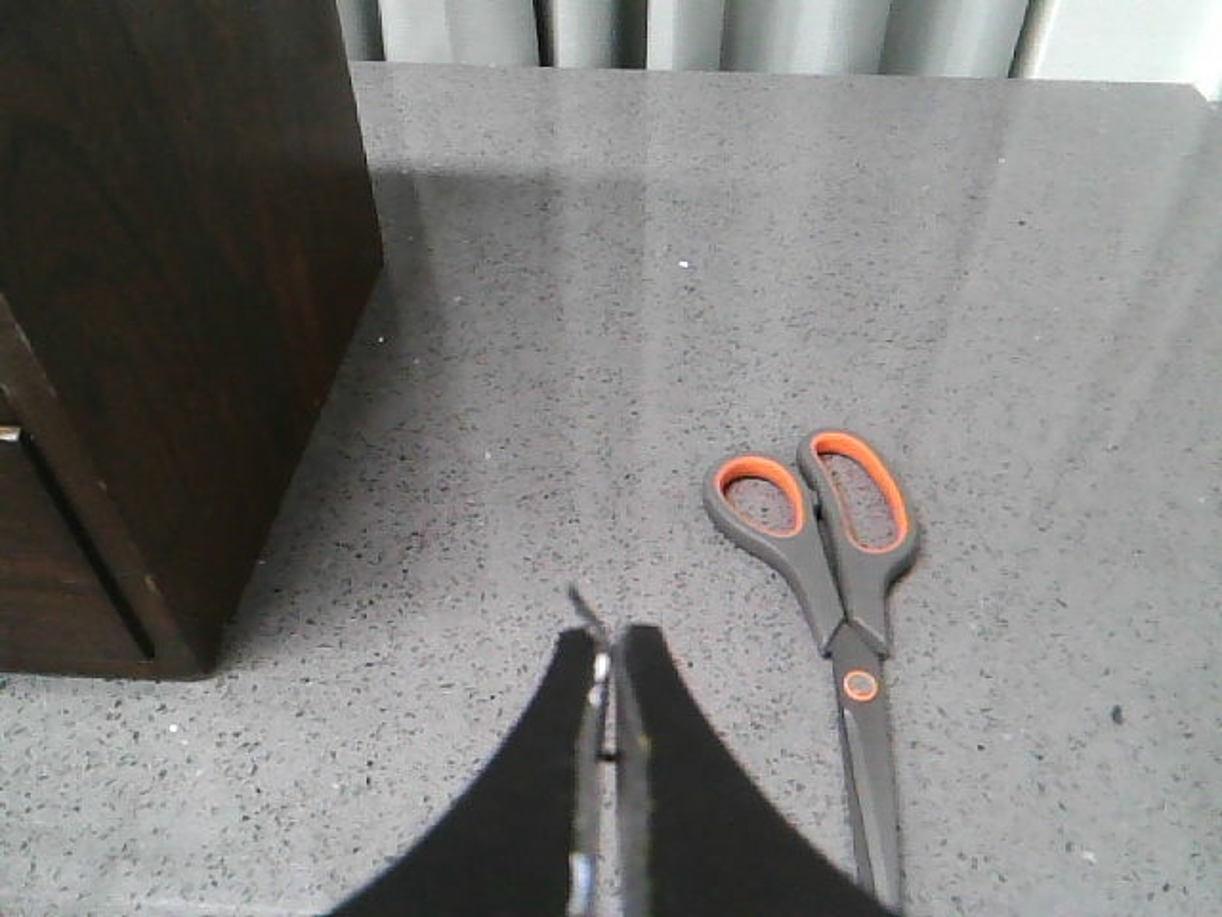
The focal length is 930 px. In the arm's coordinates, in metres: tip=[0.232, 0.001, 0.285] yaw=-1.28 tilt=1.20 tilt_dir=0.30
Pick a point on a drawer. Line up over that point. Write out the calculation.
Drawer: at (62, 621)
Where the gripper would land: below the picture
Offset right in the picture ≈ -0.172 m
Offset up in the picture ≈ 0.114 m
Picture right, in the arm's axes = (cos(yaw), sin(yaw)) = (cos(-1.28), sin(-1.28)) = (0.287, -0.958)
Picture up, in the arm's axes = (-sin(yaw), cos(yaw)) = (0.958, 0.287)
Move = offset right × picture right + offset up × picture up = -0.172 × (0.287, -0.958) + 0.114 × (0.958, 0.287) = (0.060, 0.197) m
Goal = tip + move = (0.232, 0.001) + (0.060, 0.197) = (0.292, 0.198) m
Distance to move = √(0.060² + 0.197²) = 0.206 m
Lined up before moving (within 0.02 m)? 0.206 ≥ 0.02, so no
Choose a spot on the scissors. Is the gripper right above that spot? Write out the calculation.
Scissors: at (842, 577)
Where the gripper would land: below the picture
Offset right in the picture ≈ 0.074 m
Offset up in the picture ≈ 0.147 m
Picture right, in the arm's axes = (cos(yaw), sin(yaw)) = (cos(-1.28), sin(-1.28)) = (0.287, -0.958)
Picture up, in the arm's axes = (-sin(yaw), cos(yaw)) = (0.958, 0.287)
Move = offset right × picture right + offset up × picture up = 0.074 × (0.287, -0.958) + 0.147 × (0.958, 0.287) = (0.162, -0.029) m
Goal = tip + move = (0.232, 0.001) + (0.162, -0.029) = (0.394, -0.028) m
Distance to move = √(0.162² + (-0.029)²) = 0.165 m
Lined up (within 0.02 m)? 0.165 ≥ 0.02, so no
